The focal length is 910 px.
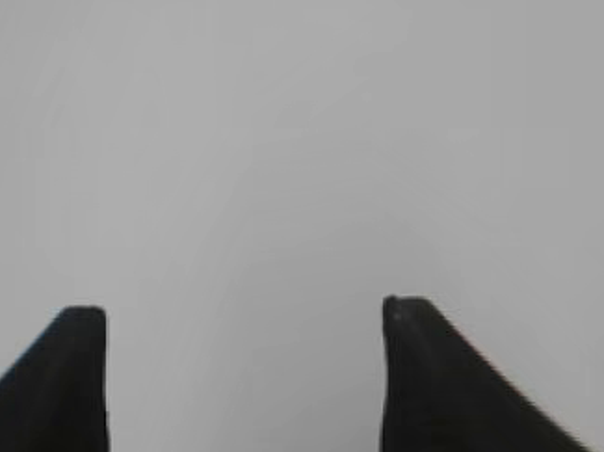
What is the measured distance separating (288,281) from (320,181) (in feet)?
0.17

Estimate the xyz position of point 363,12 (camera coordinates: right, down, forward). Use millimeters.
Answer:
(30, -104, 441)

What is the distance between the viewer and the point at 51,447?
0.09 metres

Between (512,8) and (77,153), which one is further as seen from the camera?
(512,8)

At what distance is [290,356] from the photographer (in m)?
0.35

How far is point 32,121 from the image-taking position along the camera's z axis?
390mm

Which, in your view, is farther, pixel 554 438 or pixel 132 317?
pixel 132 317

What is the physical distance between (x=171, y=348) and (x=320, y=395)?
5.8cm

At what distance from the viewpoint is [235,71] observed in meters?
0.41

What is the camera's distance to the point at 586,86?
1.407ft

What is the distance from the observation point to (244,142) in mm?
396

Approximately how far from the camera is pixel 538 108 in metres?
0.42

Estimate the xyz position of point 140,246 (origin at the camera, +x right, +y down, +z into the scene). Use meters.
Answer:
(-0.065, 0.008, 0.365)

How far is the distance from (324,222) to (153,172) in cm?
7.6

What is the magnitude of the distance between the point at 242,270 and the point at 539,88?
0.552ft

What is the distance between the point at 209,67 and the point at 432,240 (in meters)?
0.13

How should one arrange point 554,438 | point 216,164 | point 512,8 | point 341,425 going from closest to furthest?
point 554,438, point 341,425, point 216,164, point 512,8

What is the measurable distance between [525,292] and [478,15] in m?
0.15

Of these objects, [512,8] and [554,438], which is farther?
[512,8]

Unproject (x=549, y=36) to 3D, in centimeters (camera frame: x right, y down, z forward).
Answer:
(11.9, -9.2, 44.3)

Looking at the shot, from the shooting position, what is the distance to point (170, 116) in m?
0.40

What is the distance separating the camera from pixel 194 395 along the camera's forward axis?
335 mm

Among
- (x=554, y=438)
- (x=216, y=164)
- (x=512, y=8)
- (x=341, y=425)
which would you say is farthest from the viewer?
(x=512, y=8)
